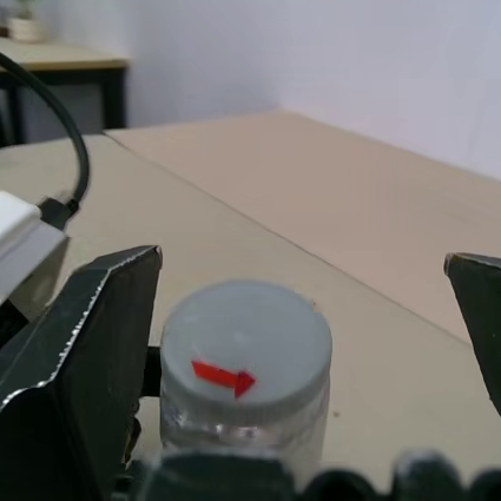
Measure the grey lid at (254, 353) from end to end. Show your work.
Physical size ≈ 4.8 cm
Endpoints: (160, 353), (330, 353)
Apparent size = 330 - 160 = 170 px
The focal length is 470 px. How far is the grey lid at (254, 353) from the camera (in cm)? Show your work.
Distance from the camera = focal length * physical size / apparent size = 470 * 4.8 / 170 = 13.3 cm
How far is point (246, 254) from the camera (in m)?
0.431
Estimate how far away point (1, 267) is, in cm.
13.3
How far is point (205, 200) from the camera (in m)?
0.525
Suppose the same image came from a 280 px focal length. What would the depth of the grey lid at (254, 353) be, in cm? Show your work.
Distance from the camera = focal length * physical size / apparent size = 280 * 4.8 / 170 = 7.9 cm
